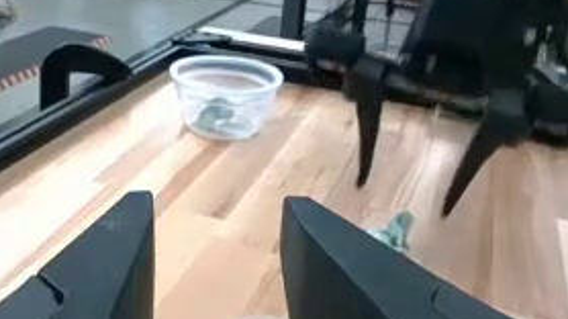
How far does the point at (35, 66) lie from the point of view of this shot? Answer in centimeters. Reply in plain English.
Measured from the camera, the point at (35, 66) is 324.5 cm away.

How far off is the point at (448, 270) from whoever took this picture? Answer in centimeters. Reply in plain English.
The point at (448, 270) sits 45.6 cm from the camera.

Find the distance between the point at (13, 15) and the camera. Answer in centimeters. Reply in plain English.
Measured from the camera, the point at (13, 15) is 378.4 cm away.

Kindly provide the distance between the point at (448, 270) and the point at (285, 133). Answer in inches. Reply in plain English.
A string stretched from the point at (448, 270) to the point at (285, 133) would measure 8.7 in.

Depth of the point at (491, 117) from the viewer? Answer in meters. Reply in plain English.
From the viewpoint of this photo, the point at (491, 117) is 0.446 m away.

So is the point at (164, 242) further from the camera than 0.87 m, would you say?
no

